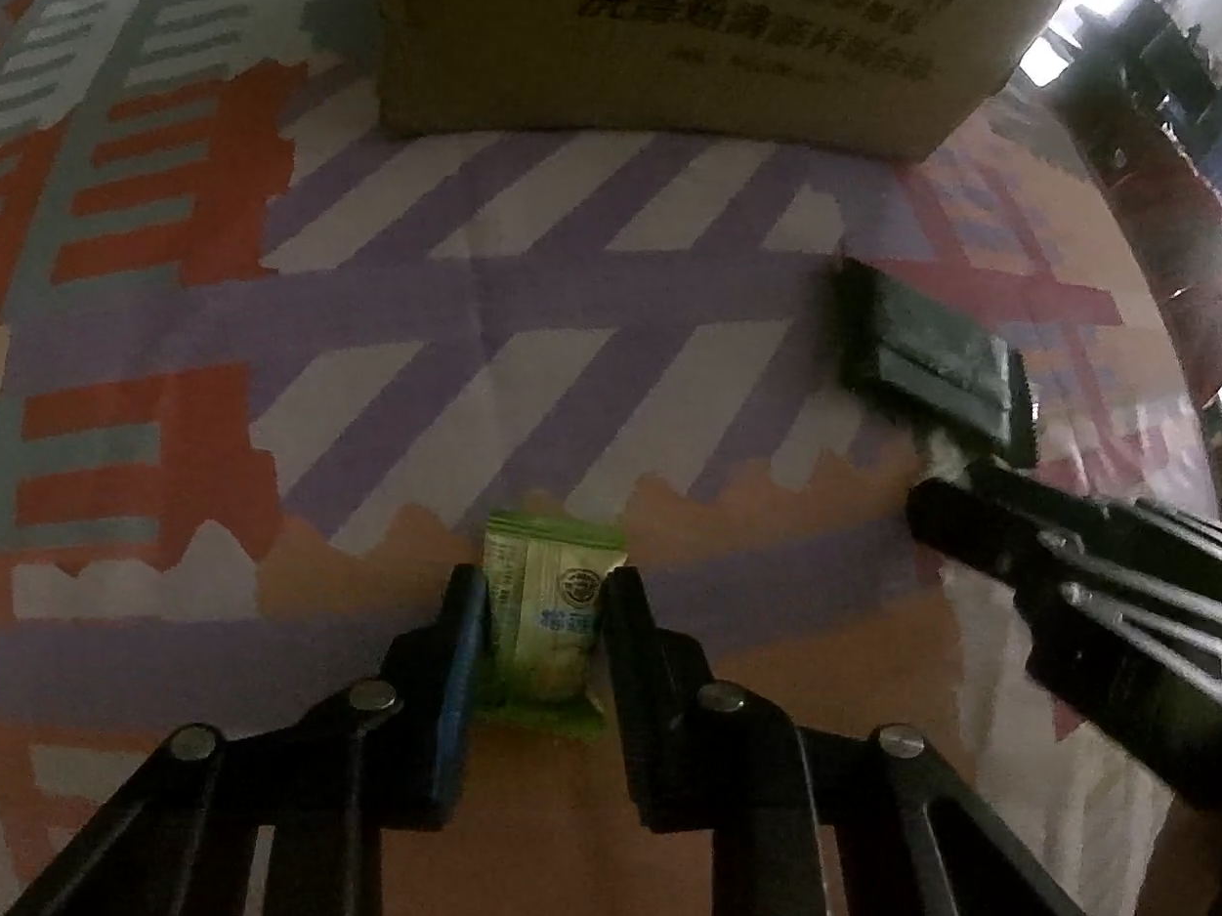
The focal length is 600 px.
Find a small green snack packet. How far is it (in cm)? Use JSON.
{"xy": [550, 617], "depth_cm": 11.5}
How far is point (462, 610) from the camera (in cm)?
10.5
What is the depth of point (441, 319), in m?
0.148
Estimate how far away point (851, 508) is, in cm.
15.1
